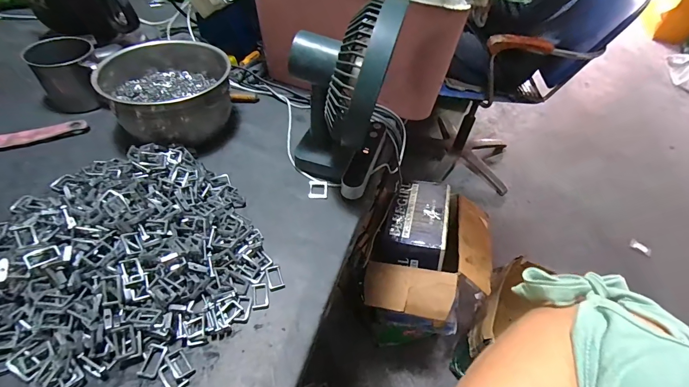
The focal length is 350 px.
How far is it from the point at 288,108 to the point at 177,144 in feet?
0.59

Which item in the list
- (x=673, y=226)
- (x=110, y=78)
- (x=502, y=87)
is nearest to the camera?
(x=110, y=78)

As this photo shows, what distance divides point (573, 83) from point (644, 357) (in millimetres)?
2461

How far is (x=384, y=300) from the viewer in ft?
2.47

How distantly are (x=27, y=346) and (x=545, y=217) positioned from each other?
1.56 meters

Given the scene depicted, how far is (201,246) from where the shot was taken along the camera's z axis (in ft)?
1.16

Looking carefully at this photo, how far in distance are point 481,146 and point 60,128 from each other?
1479 mm

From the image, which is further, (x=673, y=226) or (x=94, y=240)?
(x=673, y=226)

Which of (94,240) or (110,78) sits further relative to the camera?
(110,78)

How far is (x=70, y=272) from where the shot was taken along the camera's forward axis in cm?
31.4

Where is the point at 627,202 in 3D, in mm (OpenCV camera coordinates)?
(1284, 43, 1573)

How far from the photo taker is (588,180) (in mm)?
1657

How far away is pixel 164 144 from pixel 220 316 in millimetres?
248

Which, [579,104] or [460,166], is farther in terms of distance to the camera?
[579,104]

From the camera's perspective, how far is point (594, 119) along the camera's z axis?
6.509 ft

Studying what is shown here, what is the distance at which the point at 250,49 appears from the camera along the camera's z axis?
0.67 metres

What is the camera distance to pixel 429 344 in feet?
3.56

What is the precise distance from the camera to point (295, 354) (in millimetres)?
321

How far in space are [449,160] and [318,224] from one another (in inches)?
50.17

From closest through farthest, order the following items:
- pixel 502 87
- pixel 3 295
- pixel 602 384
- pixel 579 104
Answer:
pixel 602 384 → pixel 3 295 → pixel 502 87 → pixel 579 104

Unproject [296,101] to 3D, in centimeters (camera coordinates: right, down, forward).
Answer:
(-7.9, -15.0, 56.6)

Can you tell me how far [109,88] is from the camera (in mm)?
473

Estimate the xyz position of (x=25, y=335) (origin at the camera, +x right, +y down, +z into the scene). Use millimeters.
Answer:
(-273, 122, 297)
